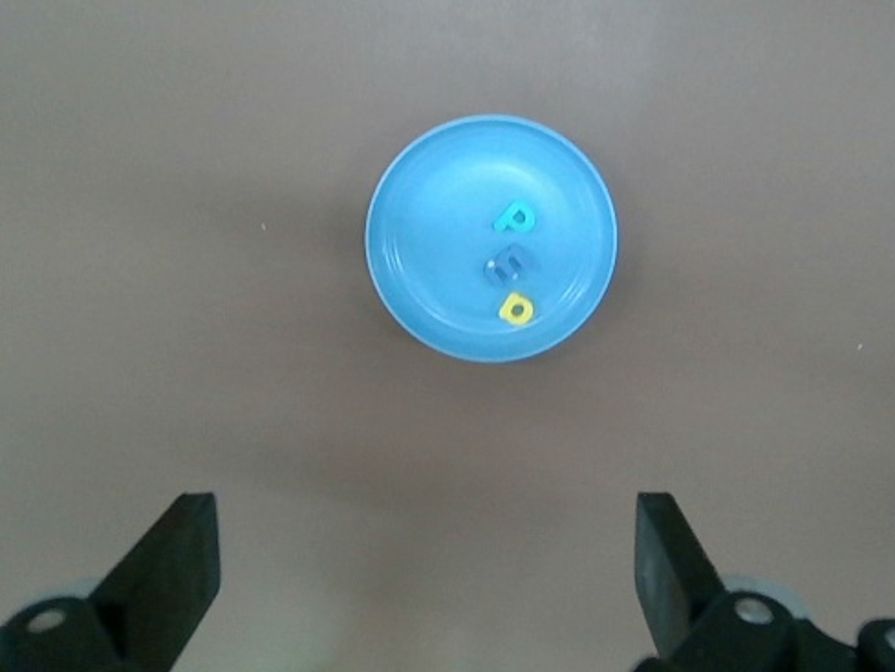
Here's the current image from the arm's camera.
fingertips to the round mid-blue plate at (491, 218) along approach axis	41.6 cm.
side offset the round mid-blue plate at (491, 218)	Right 2.3 cm.
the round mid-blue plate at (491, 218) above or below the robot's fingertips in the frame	Above.
